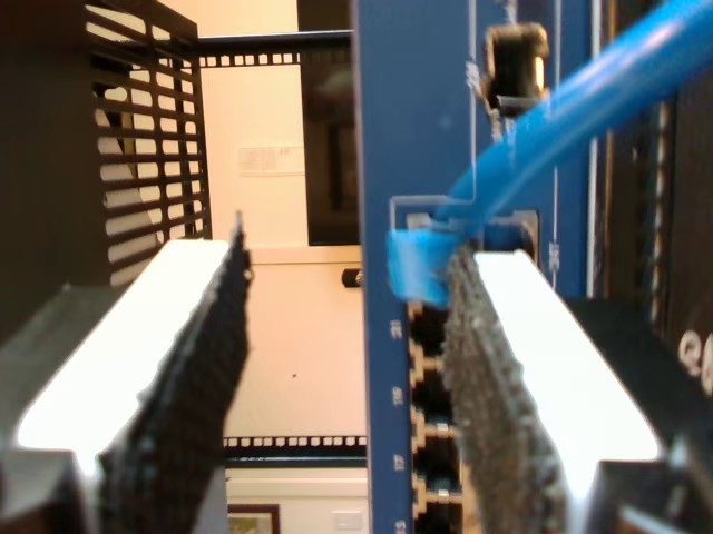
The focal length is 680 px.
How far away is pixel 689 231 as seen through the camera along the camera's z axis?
0.389ft

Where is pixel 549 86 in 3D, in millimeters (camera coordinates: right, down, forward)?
(33, -32, 122)

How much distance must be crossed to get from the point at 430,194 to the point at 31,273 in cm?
22.7

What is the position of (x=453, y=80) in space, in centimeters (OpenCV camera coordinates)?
(1.6, -3.3, 12.4)

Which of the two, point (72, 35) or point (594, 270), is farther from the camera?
point (72, 35)

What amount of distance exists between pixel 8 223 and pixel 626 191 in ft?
0.82

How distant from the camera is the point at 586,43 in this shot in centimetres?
12.0

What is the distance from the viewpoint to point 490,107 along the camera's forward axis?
0.407 feet

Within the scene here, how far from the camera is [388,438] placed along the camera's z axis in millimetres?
142

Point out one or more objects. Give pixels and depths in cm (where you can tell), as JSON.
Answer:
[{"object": "blue switch panel", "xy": [429, 145], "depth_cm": 12.7}, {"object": "cable", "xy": [578, 105]}]

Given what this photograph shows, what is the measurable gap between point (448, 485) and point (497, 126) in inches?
2.93

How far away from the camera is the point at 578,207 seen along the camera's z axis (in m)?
0.13

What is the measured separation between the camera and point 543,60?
0.12 metres

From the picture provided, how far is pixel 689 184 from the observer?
117 millimetres

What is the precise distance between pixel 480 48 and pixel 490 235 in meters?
0.03

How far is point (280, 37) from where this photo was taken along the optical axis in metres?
0.55

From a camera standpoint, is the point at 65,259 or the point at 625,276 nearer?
the point at 625,276

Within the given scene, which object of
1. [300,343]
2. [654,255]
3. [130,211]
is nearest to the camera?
[654,255]
